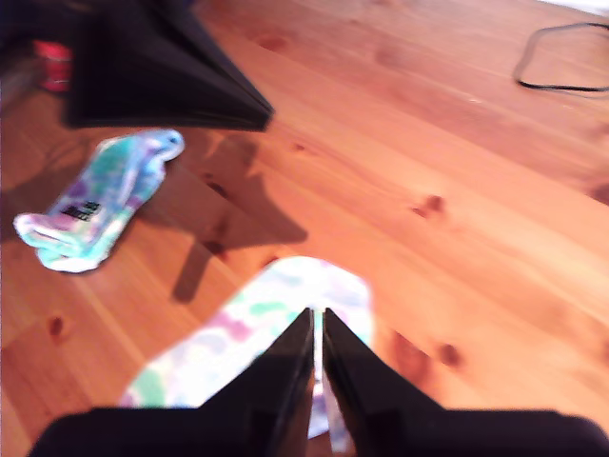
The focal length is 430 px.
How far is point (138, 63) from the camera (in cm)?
16.9
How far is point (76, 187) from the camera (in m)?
0.434
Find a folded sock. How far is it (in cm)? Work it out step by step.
Position in the image: (100, 201)
Edges: (38, 258), (180, 134)
Span in the image = sqrt((180 - 38)^2 + (258 - 134)^2) = 189 px
True span ≈ 17.8 cm
Depth = focal length * true span / span in the image = 430 * 17.8 / 189 = 40.5 cm
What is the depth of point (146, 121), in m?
0.196
